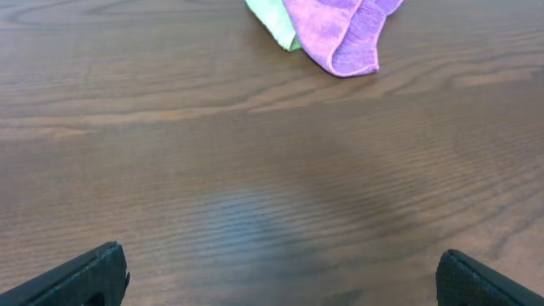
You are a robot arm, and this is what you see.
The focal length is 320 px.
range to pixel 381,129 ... 30.2 centimetres.
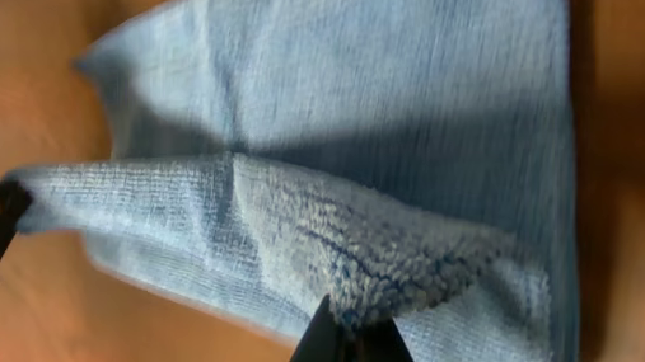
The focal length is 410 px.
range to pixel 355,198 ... 13.6 centimetres.
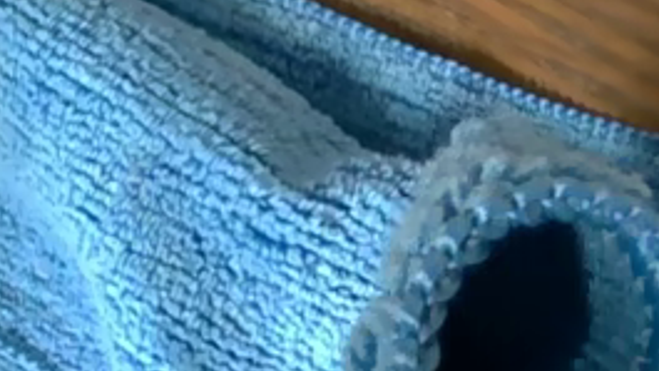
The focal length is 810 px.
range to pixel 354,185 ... 14.4 centimetres.
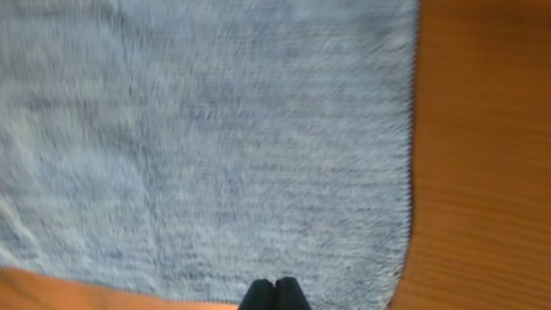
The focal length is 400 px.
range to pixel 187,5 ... 19.7 centimetres.
